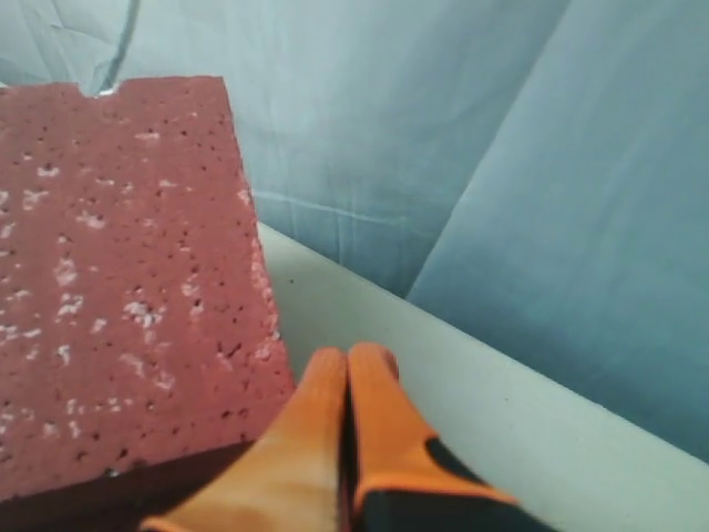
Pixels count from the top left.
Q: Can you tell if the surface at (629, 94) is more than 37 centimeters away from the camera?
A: no
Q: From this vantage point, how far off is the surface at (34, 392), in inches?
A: 4.9 inches
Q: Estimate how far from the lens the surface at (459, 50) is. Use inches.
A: 7.5 inches
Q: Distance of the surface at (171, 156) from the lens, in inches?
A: 6.4 inches
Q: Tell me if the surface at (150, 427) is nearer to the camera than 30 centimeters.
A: yes
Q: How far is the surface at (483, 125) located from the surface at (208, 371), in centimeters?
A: 14.0 centimeters
